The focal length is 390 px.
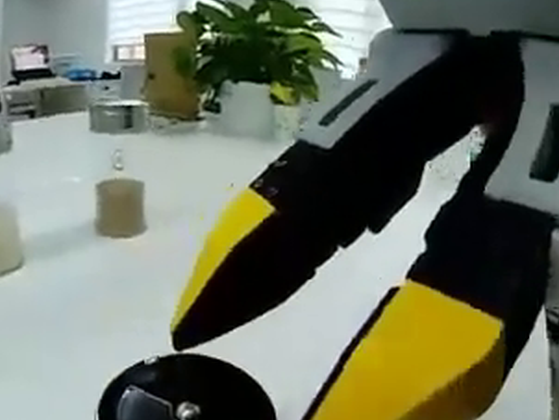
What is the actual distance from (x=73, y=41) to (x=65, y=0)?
618 mm

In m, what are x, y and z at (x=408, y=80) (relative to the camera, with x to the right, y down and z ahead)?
(0.040, -0.039, 0.109)

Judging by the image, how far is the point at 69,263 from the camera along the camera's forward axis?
28.1 cm

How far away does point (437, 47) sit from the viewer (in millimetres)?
108

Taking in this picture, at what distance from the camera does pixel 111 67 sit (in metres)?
3.70

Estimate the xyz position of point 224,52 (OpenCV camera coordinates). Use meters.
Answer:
(-0.109, -0.369, 0.854)

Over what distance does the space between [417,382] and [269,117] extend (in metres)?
0.88

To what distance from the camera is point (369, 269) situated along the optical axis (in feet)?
1.21

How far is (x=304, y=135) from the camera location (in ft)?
0.39

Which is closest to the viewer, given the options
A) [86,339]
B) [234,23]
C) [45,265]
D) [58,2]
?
[86,339]

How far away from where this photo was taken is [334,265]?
365mm

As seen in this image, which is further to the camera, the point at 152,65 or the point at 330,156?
the point at 152,65

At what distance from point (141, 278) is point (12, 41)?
5.13 m

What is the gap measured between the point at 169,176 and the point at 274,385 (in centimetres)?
39.2

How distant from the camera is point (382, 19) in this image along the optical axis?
221.9 centimetres

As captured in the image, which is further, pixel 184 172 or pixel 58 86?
pixel 58 86

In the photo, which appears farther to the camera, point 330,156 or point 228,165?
point 228,165

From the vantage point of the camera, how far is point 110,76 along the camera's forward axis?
304.0cm

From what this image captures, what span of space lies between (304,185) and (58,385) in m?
0.17

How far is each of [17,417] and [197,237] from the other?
0.24 m

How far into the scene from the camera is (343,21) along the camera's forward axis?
235.6cm

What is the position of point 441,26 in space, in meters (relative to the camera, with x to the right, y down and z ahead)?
(0.054, -0.059, 0.107)

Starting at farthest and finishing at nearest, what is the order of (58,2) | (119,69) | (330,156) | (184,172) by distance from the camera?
(58,2) → (119,69) → (184,172) → (330,156)
